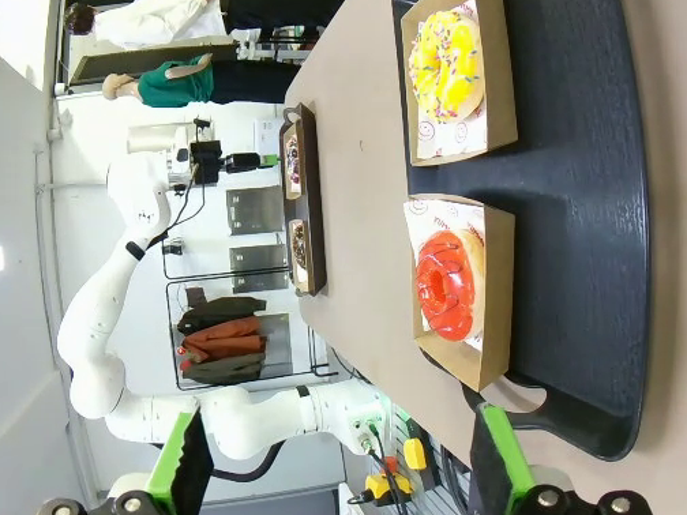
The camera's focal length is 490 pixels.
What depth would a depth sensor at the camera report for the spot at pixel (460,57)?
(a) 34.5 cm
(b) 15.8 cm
(a)
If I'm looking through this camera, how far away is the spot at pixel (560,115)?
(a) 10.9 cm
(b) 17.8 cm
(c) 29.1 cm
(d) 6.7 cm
(c)
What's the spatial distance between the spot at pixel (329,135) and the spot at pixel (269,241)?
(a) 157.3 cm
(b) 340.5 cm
(b)
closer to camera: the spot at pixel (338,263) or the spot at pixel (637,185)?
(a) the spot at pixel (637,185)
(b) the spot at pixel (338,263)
(a)
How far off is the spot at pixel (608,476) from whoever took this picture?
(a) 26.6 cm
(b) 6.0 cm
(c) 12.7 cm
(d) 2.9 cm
(a)
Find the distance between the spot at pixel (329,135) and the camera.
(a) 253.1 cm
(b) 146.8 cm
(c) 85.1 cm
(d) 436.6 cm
(c)
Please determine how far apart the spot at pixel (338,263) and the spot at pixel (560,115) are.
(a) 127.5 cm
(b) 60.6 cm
(b)
